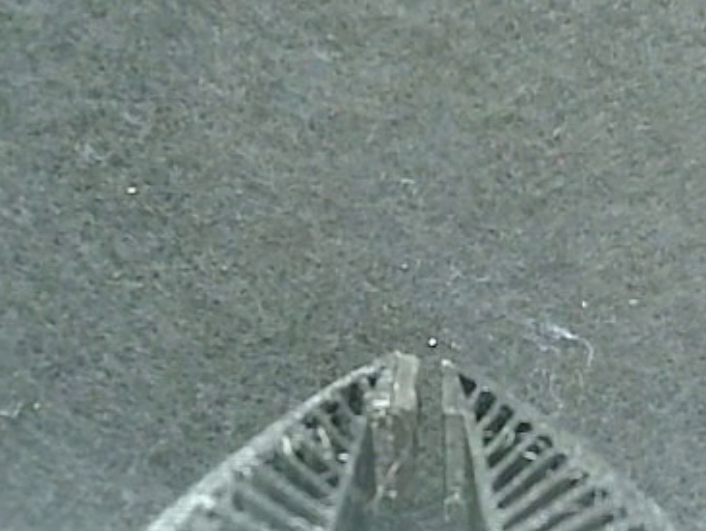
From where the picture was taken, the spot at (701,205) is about fifteen centimetres away.
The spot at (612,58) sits sixteen centimetres from the camera.
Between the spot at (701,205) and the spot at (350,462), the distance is eight centimetres.
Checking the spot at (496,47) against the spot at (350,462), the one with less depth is the spot at (350,462).
